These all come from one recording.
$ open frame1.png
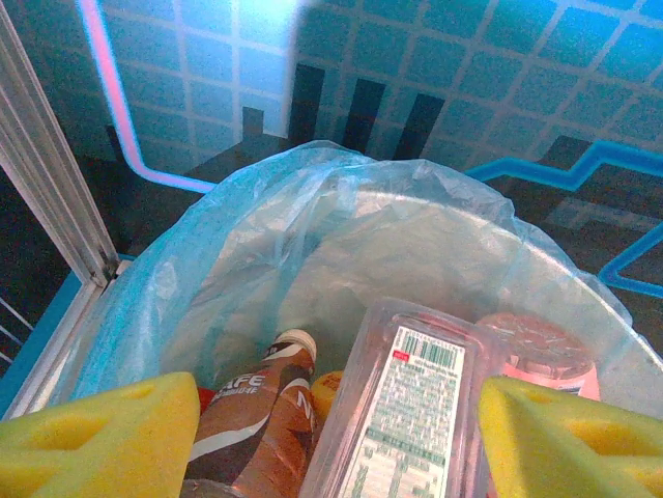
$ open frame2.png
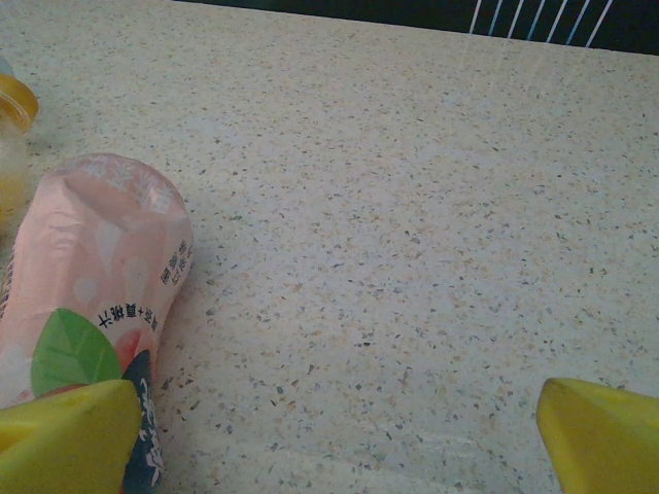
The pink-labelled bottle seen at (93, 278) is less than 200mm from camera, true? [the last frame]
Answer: Yes
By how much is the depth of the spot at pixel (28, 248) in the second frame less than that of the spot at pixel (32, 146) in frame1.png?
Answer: 202mm
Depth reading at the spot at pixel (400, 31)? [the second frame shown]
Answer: Approx. 390mm
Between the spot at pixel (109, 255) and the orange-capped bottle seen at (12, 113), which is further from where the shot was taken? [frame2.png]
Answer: The orange-capped bottle seen at (12, 113)
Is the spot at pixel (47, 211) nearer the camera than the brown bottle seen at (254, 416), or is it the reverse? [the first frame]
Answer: The brown bottle seen at (254, 416)
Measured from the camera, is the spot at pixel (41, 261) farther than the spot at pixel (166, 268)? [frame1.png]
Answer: Yes
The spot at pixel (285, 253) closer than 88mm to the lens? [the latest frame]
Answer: No
